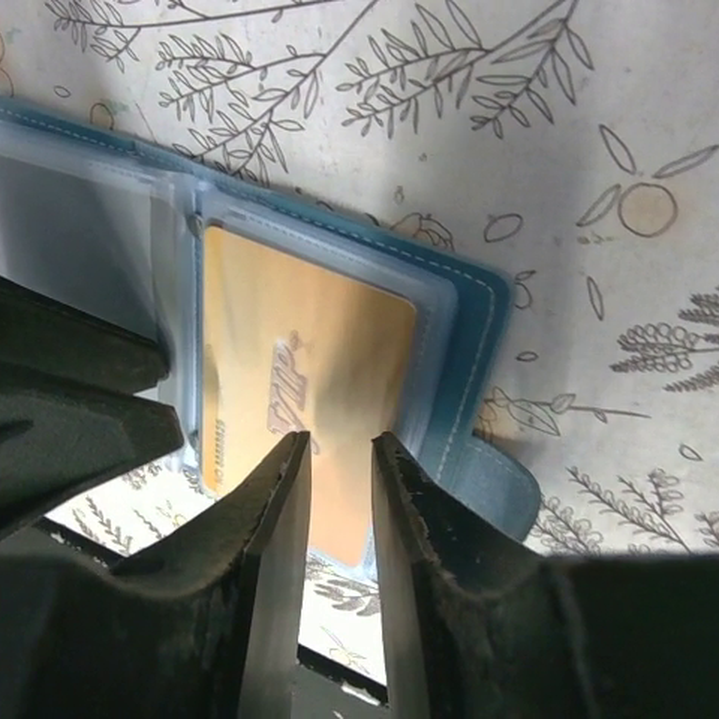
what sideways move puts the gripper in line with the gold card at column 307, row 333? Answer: 8 millimeters to the left.
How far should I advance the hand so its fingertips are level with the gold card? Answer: 22 millimeters.
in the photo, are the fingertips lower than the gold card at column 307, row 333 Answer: Yes.
